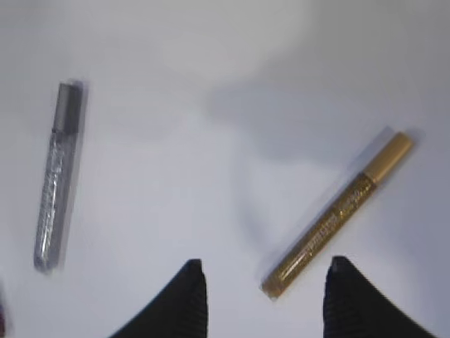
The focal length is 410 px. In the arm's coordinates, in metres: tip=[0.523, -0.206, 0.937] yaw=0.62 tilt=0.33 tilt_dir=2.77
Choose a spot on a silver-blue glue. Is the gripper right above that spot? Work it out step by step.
Silver-blue glue: at (55, 176)
Where the gripper would land: (300, 189)
Offset right in the image ≈ -0.166 m
Offset up in the image ≈ 0.007 m
Image right, in the arm's axes = (cos(yaw), sin(yaw)) = (cos(0.62), sin(0.62)) = (0.814, 0.581)
Image up, in the arm's axes = (-sin(yaw), cos(yaw)) = (-0.581, 0.814)
Move = offset right × image right + offset up × image up = -0.166 × (0.814, 0.581) + 0.007 × (-0.581, 0.814) = (-0.139, -0.091) m
Goal = tip + move = (0.523, -0.206) + (-0.139, -0.091) = (0.384, -0.297) m
Distance to move = √((-0.139)² + (-0.091)²) = 0.166 m
Lined up (within 0.02 m)? 0.166 ≥ 0.02, so no
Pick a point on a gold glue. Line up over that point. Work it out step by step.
Gold glue: at (339, 215)
Where the gripper would land: (300, 189)
Offset right in the image ≈ 0.025 m
Offset up in the image ≈ -0.014 m
Image right, in the arm's axes = (cos(yaw), sin(yaw)) = (cos(0.62), sin(0.62)) = (0.814, 0.581)
Image up, in the arm's axes = (-sin(yaw), cos(yaw)) = (-0.581, 0.814)
Move = offset right × image right + offset up × image up = 0.025 × (0.814, 0.581) + (-0.014) × (-0.581, 0.814) = (0.028, 0.003) m
Goal = tip + move = (0.523, -0.206) + (0.028, 0.003) = (0.551, -0.203) m
Distance to move = √(0.028² + 0.003²) = 0.028 m
Already lined up (within 0.02 m)? 0.028 ≥ 0.02, so no
